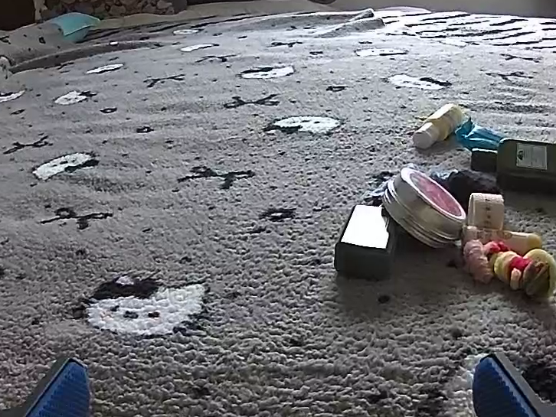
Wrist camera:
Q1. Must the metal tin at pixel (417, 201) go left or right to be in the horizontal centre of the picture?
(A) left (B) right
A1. (A) left

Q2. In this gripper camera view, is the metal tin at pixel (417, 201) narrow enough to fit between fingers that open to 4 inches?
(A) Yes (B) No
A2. (A) Yes

